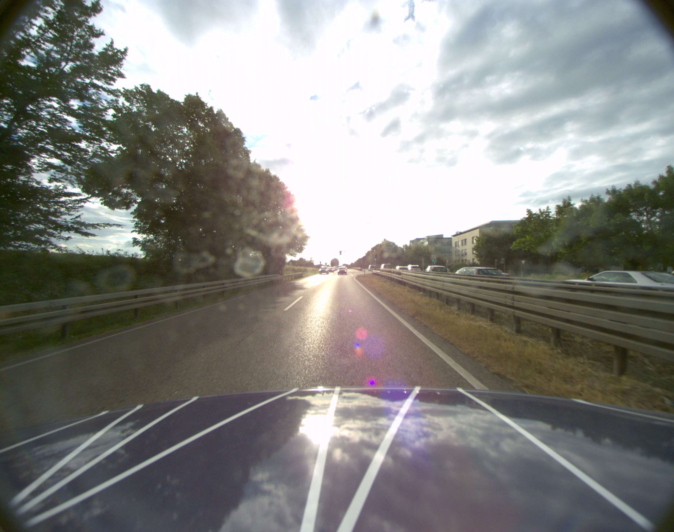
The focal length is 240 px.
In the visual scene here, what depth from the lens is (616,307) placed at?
3133 millimetres

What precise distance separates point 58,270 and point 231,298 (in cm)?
681

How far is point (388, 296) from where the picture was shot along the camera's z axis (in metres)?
11.8

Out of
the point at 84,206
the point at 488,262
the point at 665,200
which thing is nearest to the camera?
the point at 84,206

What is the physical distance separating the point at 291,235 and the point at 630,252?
35.9 meters

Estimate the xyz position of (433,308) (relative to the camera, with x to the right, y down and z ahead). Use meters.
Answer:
(3.66, 1.52, 9.14)

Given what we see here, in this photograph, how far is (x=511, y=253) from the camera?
197 feet

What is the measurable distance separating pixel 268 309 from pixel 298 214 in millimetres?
21773

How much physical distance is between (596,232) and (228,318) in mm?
33281

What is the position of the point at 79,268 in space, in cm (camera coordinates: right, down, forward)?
(-1163, -2, 1065)

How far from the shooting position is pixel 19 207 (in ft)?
26.7

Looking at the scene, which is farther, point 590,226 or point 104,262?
point 590,226

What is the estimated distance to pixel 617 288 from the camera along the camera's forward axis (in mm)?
9268

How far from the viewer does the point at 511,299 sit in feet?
16.9

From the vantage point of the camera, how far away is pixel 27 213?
835 cm

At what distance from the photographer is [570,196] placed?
31837 mm

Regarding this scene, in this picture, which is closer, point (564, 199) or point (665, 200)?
point (665, 200)

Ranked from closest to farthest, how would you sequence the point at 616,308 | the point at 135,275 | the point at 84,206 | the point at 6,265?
the point at 616,308 → the point at 6,265 → the point at 84,206 → the point at 135,275

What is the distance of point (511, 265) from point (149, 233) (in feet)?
275

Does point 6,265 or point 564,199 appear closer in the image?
point 6,265

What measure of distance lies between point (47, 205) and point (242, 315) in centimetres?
875

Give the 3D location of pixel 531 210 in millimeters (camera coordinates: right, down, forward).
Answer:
(28805, -8638, 35301)

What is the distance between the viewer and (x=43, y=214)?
9.58 m
